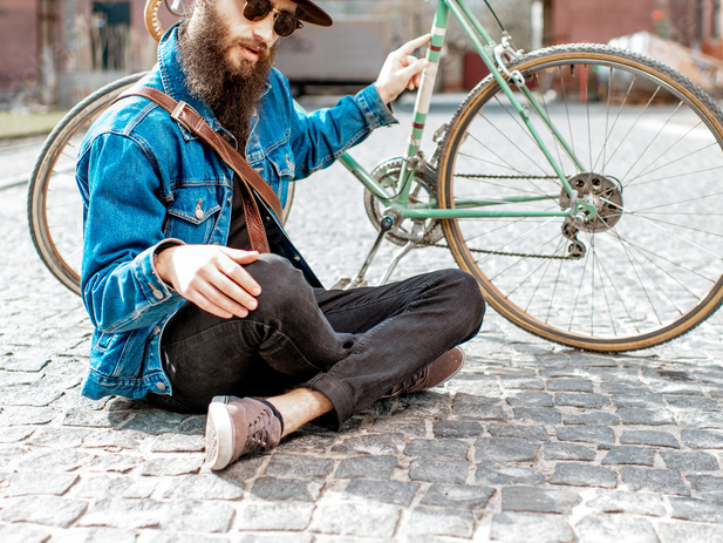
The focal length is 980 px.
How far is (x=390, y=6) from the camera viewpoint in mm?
33099

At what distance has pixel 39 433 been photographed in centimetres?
261

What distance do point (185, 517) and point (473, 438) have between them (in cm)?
83

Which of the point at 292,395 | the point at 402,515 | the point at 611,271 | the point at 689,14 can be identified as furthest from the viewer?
the point at 689,14

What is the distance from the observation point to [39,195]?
12.0 feet

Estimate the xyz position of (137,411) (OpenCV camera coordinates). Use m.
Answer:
(-0.64, 0.40, 2.80)

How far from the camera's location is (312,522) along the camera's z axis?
2.08 metres

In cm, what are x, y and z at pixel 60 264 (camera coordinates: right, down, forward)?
(-114, -3, 369)

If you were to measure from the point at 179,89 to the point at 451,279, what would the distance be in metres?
0.93

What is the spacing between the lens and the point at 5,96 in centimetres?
3034

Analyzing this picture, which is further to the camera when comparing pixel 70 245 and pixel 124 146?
pixel 70 245

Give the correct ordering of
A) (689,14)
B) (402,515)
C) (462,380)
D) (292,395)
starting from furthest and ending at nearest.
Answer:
(689,14) → (462,380) → (292,395) → (402,515)

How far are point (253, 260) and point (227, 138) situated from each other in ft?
1.86

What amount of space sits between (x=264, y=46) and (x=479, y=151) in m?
9.04

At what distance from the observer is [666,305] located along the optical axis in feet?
13.5

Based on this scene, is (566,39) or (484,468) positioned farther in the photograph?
(566,39)

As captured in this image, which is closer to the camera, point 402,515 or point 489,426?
point 402,515

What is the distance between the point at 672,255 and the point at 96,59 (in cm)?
1525

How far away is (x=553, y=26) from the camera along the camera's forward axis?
31.8 meters

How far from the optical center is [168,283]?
2251 millimetres

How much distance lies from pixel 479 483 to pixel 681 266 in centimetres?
292

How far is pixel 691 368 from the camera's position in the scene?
3.22m

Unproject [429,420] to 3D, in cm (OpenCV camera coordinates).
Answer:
(19, 41, 272)
